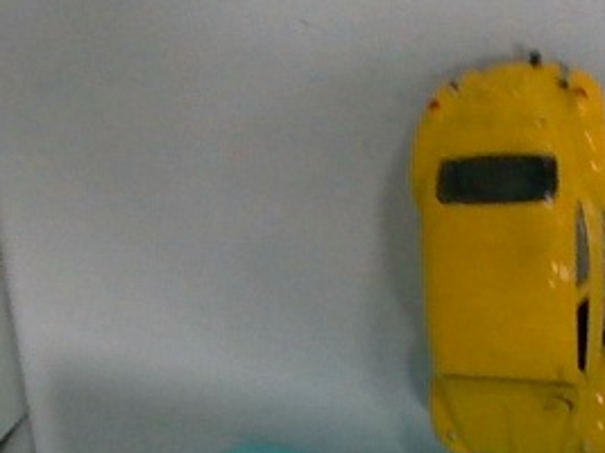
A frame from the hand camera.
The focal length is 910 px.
Operator: The beetle toy at 517,266 is how far from the camera (m)? Just the number.
Robot: 0.211
Operator: Of point 456,291 and point 220,390, which one is farther from the camera?
Robot: point 220,390
Operator: Can you tell if point 207,365 is more than 0.5m away from the camera? Reply YES or NO.
Robot: NO
